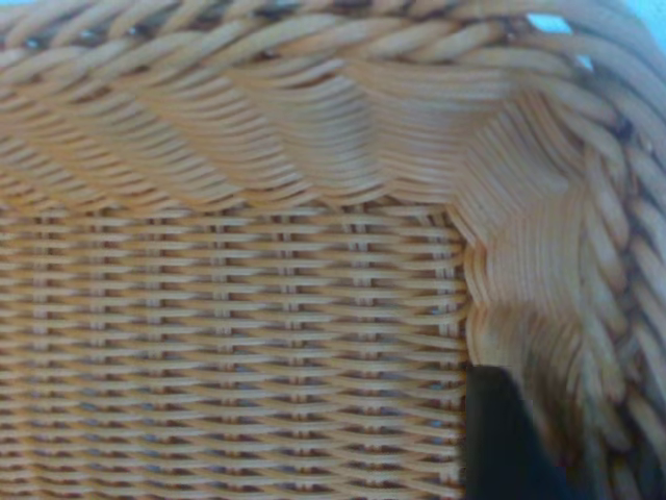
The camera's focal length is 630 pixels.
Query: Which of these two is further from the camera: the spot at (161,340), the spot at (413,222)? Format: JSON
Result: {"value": "spot at (161,340)"}
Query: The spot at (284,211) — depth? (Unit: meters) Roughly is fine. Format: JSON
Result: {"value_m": 0.19}
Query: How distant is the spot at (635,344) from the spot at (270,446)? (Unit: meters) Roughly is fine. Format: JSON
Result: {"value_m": 0.14}
